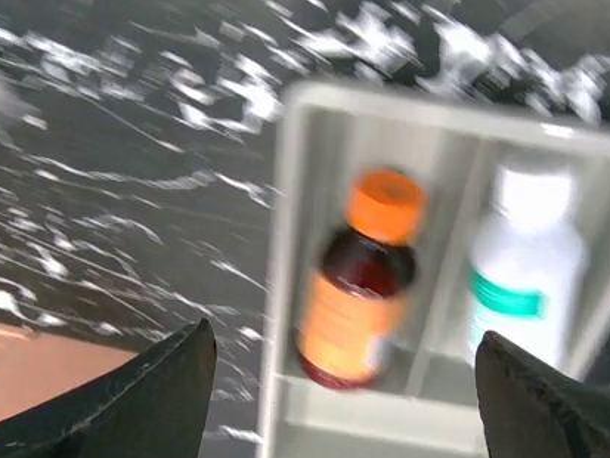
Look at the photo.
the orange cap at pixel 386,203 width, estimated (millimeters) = 28
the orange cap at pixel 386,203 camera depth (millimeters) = 220
